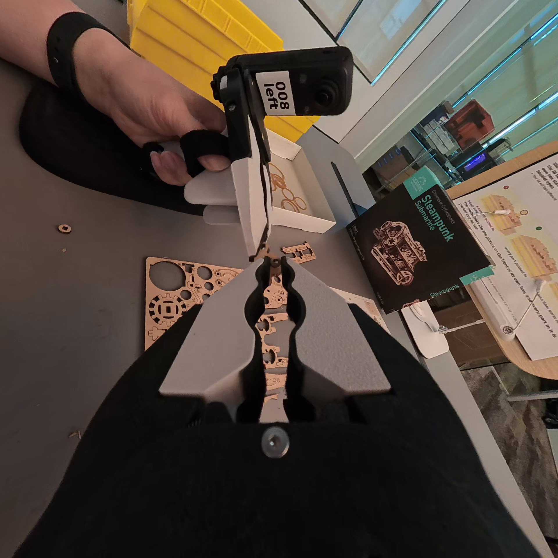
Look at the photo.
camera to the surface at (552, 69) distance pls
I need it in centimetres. About 321.8cm.
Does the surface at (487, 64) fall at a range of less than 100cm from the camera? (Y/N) N.
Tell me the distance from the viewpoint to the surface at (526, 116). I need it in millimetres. The surface at (526, 116) sits about 3810mm away.
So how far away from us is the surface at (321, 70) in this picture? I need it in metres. Around 0.184m.
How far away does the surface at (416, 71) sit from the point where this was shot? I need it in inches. 104.2in from the camera.
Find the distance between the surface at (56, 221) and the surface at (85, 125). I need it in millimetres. The distance is about 100mm.
